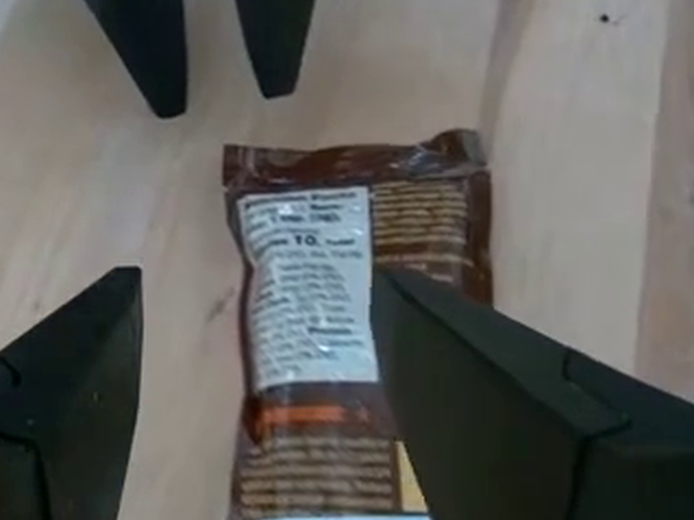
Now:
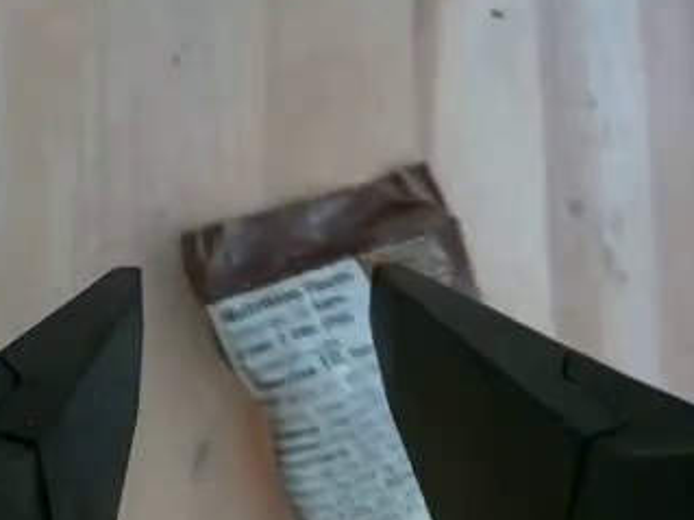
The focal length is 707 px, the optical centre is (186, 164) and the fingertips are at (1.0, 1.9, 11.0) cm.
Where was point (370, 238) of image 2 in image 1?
[384, 173]
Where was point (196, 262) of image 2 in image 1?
[234, 165]
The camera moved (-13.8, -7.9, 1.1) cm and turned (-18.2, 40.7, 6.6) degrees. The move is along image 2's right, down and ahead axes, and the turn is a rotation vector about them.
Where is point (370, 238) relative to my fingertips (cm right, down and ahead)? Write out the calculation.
Same point in image 1: (384, 173)
Lens distortion: small
Corrected for the turn = (384, 173) rotated by (18.2, -40.7, -6.6) degrees = (-168, -69)
Parallax in x = -168 - 370 = -538 px
Pixels from centre = -168 - 186 = -354 px
Depth = (focal length · move right - pixels from centre · move ahead) / parallax = (707 · (-13.8) - (-354) · 1.1) / (-538) = (-9756.6 - (-389.4)) / (-538) = -9367.2 / (-538) = 17.4 cm
Right of the camera = (x - centre x) · depth / focal length = (370 - 186) · 17.4 / 707 = 4.5 cm
Down from the camera = (y - centre y) · depth / focal length = (238 - 164) · 17.4 / 707 = 1.8 cm
From the fingertips = (right, down, depth) - fingertips = (4.5, 1.8, 17.4) - (1.0, 1.9, 11.0) = (3.5, -0.1, 6.4) cm
Would closing now pinch that exact spot? no
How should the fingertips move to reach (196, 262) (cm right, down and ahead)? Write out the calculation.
Same point in image 1: (234, 165)
Lens distortion: small
Corrected for the turn = (234, 165) rotated by (18.2, -40.7, -6.6) degrees = (-381, -79)
Parallax in x = -381 - 196 = -577 px
Pixels from centre = -381 - 186 = -567 px
Depth = (focal length · move right - pixels from centre · move ahead) / parallax = (707 · (-13.8) - (-567) · 1.1) / (-577) = (-9756.6 - (-623.7)) / (-577) = -9132.9 / (-577) = 15.8 cm
Right of the camera = (x - centre x) · depth / focal length = (196 - 186) · 15.8 / 707 = 0.2 cm
Down from the camera = (y - centre y) · depth / focal length = (262 - 164) · 15.8 / 707 = 2.2 cm
From the fingertips = (right, down, depth) - fingertips = (0.2, 2.2, 15.8) - (1.0, 1.9, 11.0) = (-0.8, 0.3, 4.8) cm
Would closing now pinch that exact spot? no
